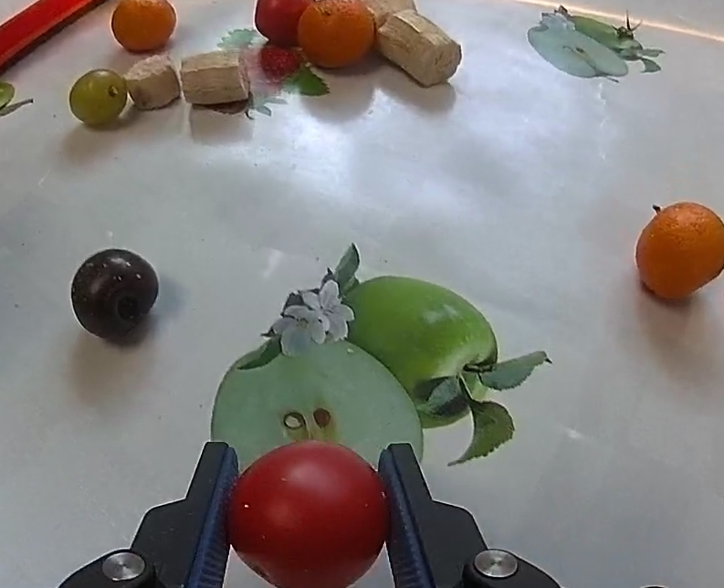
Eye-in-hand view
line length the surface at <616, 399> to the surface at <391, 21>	19.4 cm.
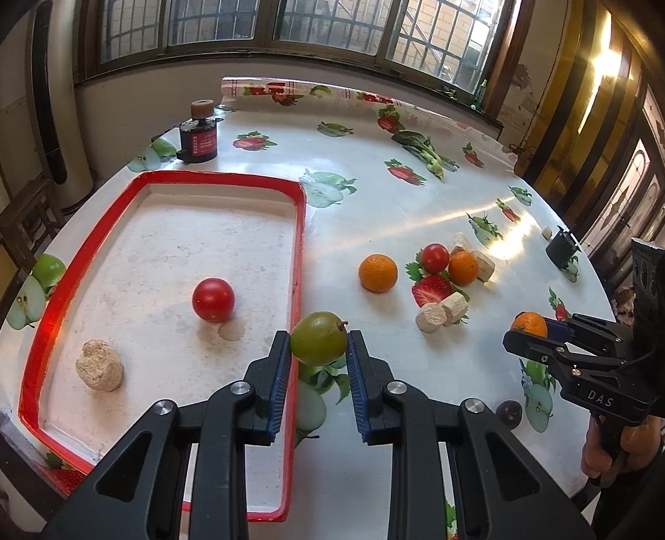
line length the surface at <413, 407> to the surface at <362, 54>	153.1 cm.
